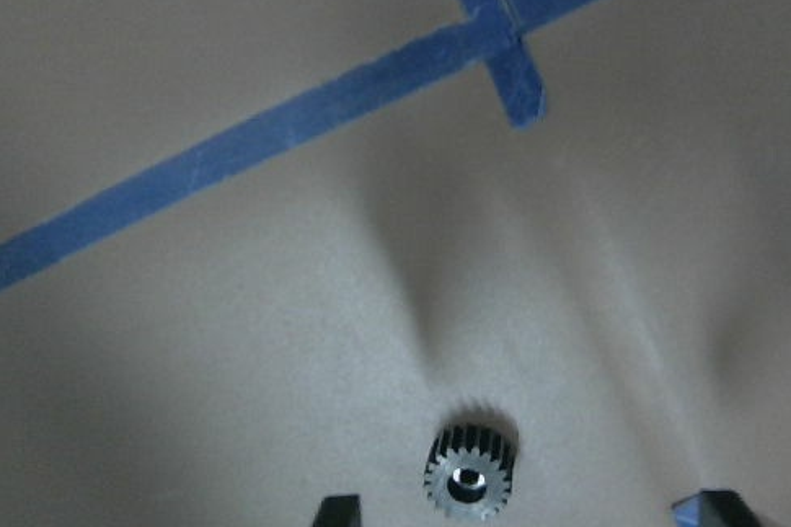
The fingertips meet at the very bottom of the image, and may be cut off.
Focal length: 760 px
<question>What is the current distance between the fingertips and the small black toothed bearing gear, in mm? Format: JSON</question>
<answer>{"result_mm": 26}</answer>
